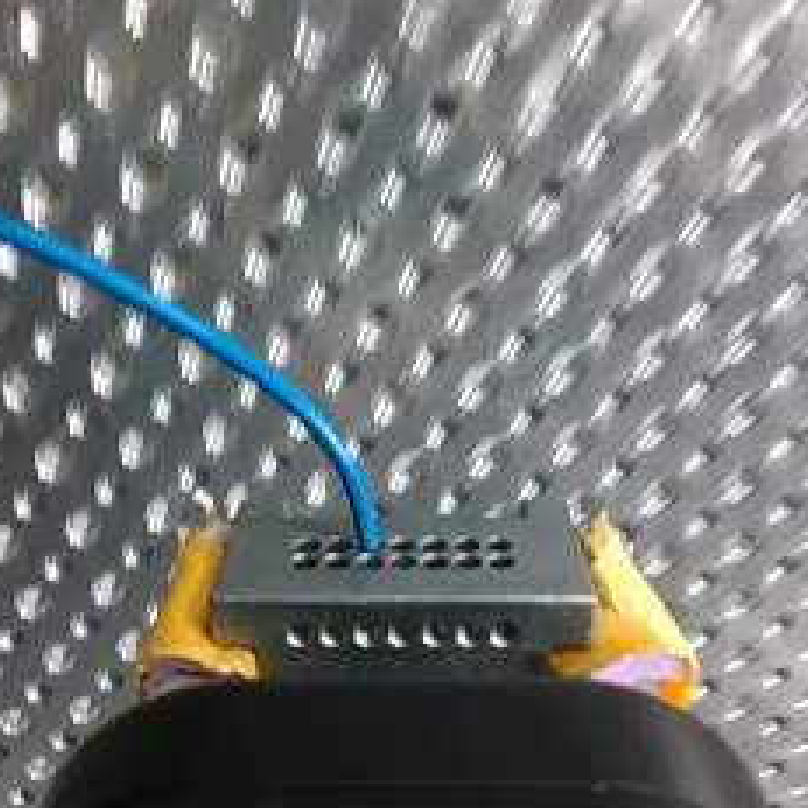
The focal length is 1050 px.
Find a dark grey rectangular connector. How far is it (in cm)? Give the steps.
Position in the image: (456, 606)
Opposite edges: (214, 596), (592, 590)
Apparent span = sqrt((592 - 214)^2 + (596 - 590)^2) = 378 px
True span: about 4.1 cm
Depth = focal length * true span / apparent span = 1050 * 4.1 / 378 = 11.4 cm
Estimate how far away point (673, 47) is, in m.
0.20
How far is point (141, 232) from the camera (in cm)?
21.5
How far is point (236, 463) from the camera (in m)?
0.25
